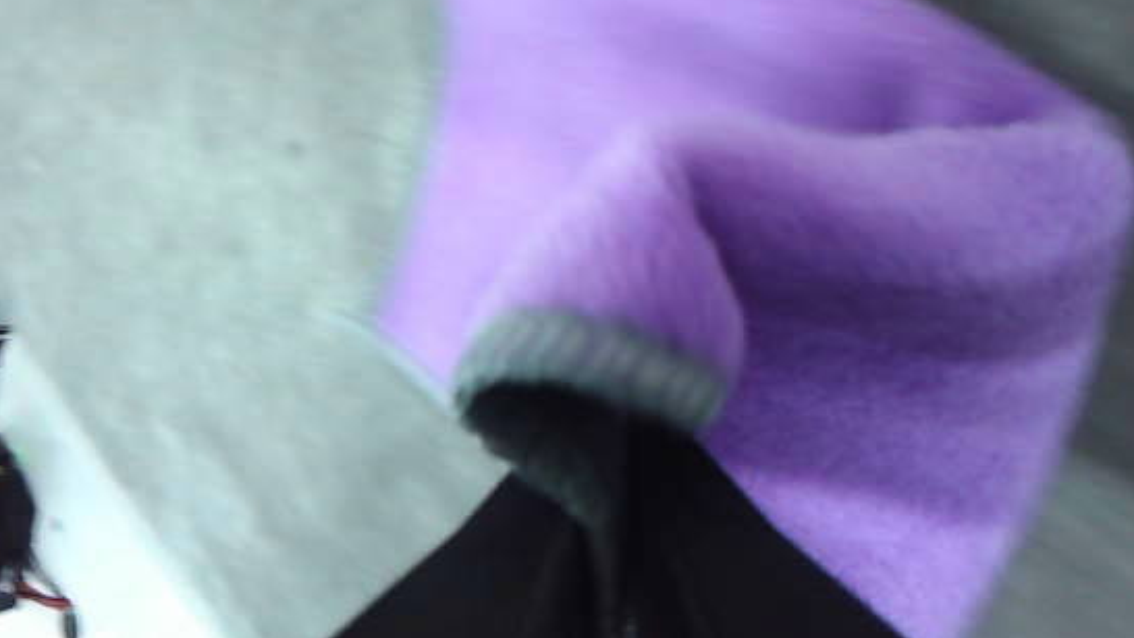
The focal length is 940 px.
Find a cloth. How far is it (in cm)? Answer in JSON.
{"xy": [748, 200], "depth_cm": 12.8}
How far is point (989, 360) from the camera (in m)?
0.131
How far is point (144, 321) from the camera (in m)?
0.315
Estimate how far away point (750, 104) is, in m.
0.157
